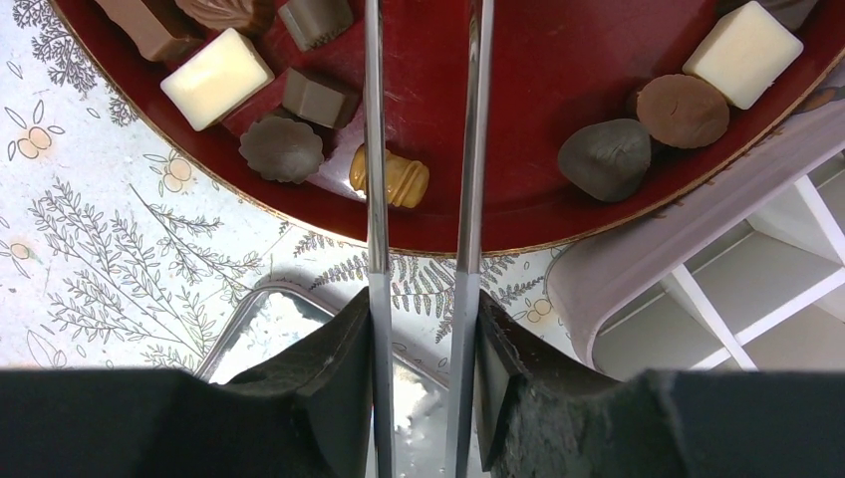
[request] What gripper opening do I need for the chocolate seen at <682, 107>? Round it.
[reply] around 3 cm
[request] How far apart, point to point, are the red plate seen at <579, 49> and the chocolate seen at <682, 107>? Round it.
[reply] around 4 cm
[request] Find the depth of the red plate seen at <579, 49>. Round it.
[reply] around 17 cm
